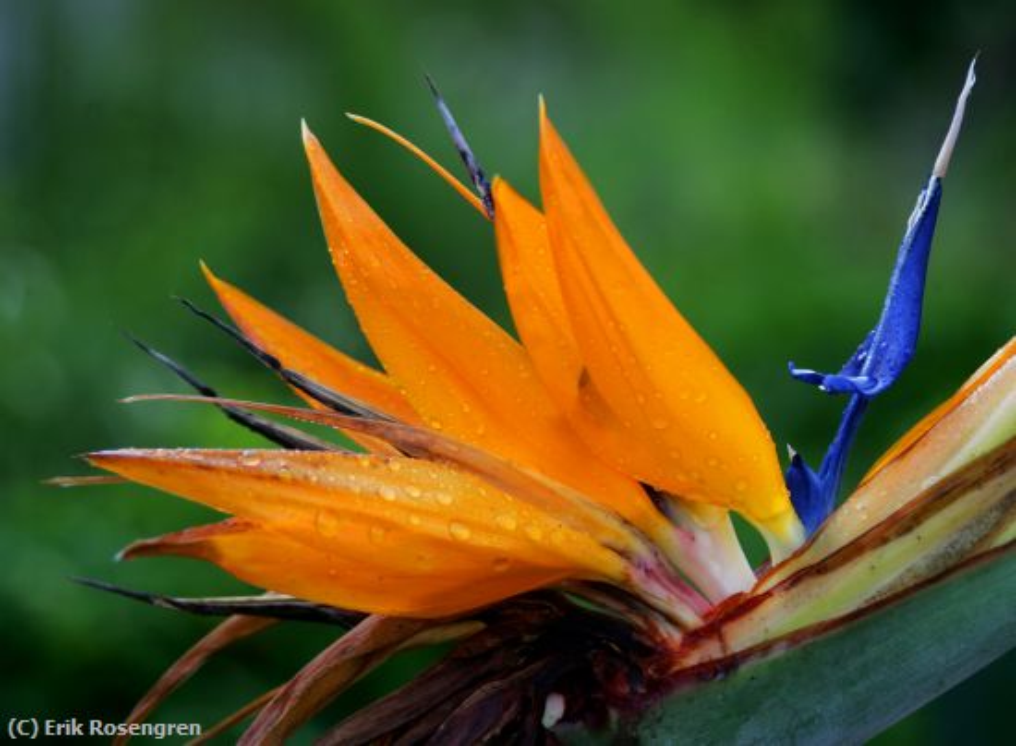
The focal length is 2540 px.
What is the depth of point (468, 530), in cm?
47.3
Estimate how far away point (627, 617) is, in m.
0.496
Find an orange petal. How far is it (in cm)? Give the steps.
Position in the image: (374, 527)
Opposite edges: (89, 457), (625, 575)
Span in the image = √((625 − 89)² + (575 − 457)²) = 549 px
True span ≈ 10.2 cm
Depth = focal length × true span / span in the image = 2540 × 10.2 / 549 = 47.2 cm
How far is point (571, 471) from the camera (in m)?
0.504
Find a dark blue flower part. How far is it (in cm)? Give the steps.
Position in the image: (878, 342)
Opposite edges: (804, 523), (974, 61)
Span in the image = √((974 − 804)² + (523 − 61)²) = 492 px
True span ≈ 9.8 cm
Depth = focal length × true span / span in the image = 2540 × 9.8 / 492 = 50.6 cm
